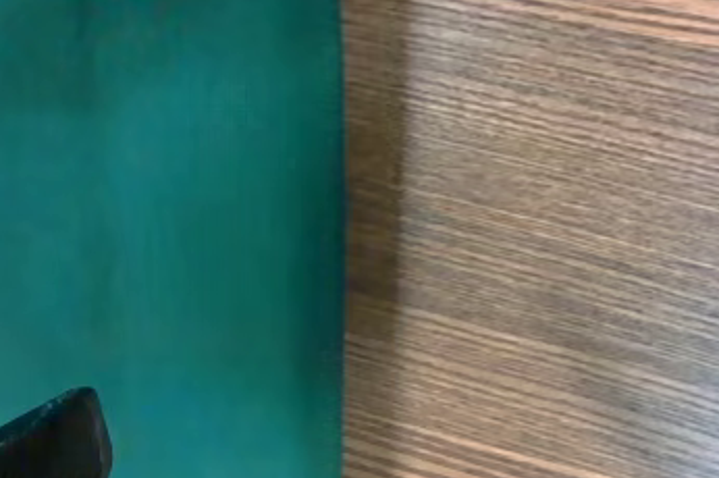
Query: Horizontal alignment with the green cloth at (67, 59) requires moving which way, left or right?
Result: Left.
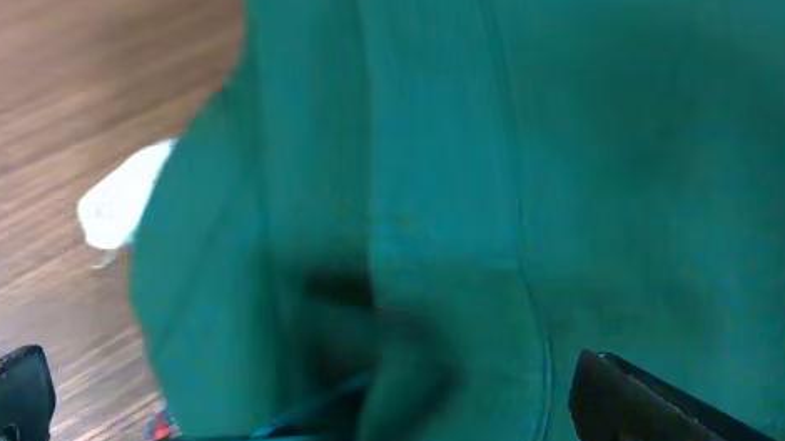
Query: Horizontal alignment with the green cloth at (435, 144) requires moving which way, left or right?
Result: Right.
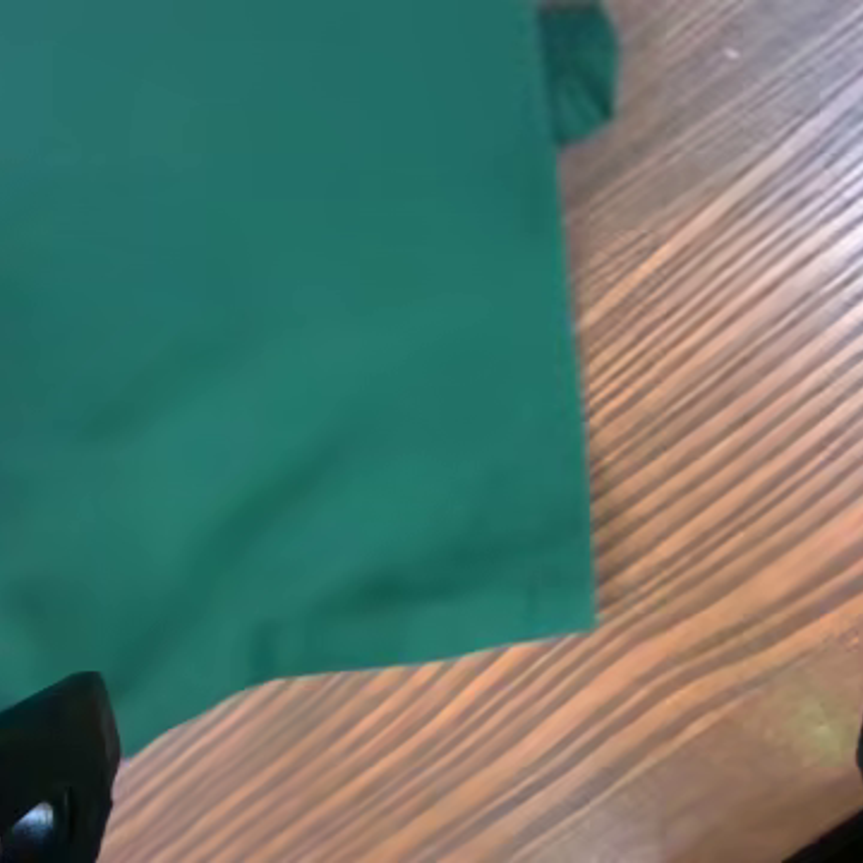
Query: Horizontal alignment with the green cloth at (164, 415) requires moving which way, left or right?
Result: Left.
